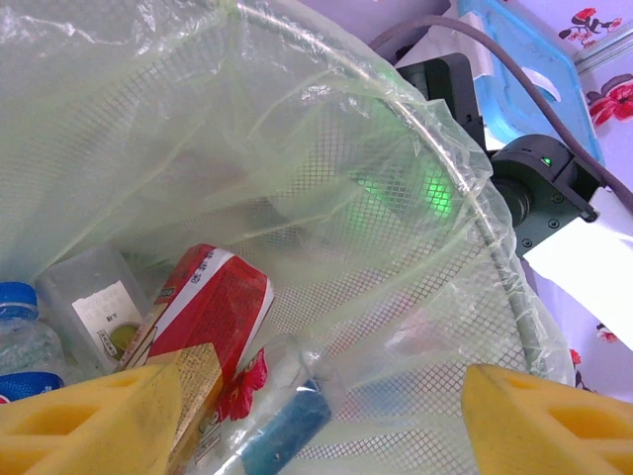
To center the blue label at (21, 385) on the gripper's axis, what sideways and vertical motion is required? (in millimeters) Leave out the unit. Count right and up as positive.
(-160, -97)
How far left or right should I steer the arm to line up with the blue-capped bottle at (32, 355)? (in millimeters) Leave out the unit. Positive means right.
-169
